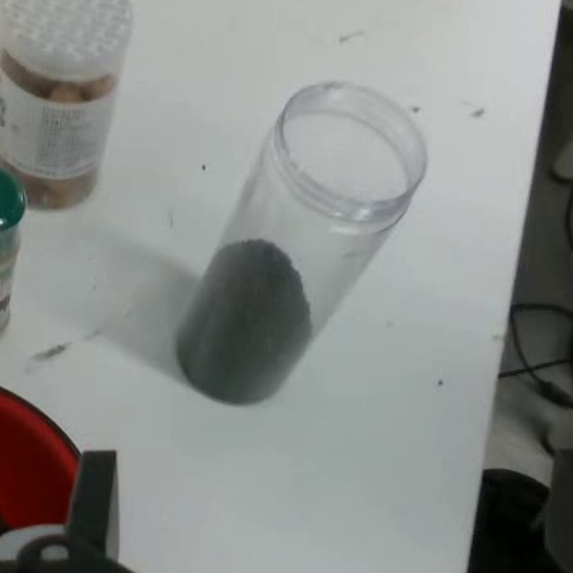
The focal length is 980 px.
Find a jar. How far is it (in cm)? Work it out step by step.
Position in the image: (332, 182)
Opposite edges: (233, 214), (356, 276)
Span in pixels = √((356 - 233)² + (276 - 214)²) = 138 px
Real span ≈ 5.9 cm
Distance = focal length · real span / span in pixels = 980 · 5.9 / 138 = 41.9 cm
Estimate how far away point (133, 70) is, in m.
0.615
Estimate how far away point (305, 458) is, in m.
0.513
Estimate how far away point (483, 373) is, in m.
0.562
